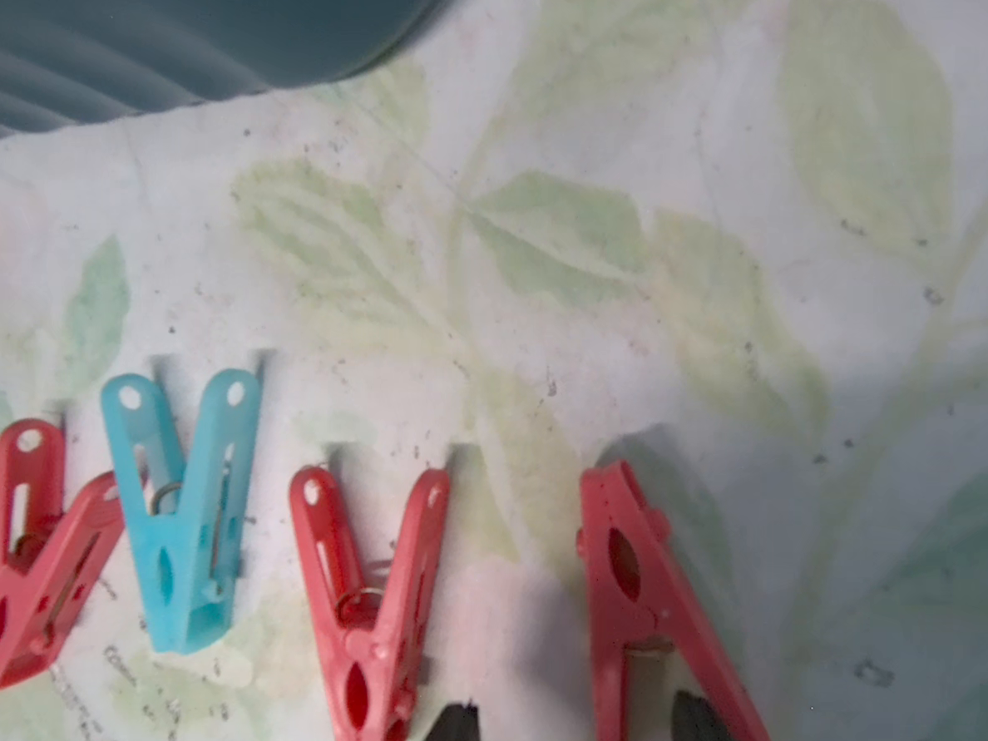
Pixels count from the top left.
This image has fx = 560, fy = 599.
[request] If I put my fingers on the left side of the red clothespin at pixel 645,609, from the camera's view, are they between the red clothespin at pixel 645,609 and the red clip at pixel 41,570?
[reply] yes
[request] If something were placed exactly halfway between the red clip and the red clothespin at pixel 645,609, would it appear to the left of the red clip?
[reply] no
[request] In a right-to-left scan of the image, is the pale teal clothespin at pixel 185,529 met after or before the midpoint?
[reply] after
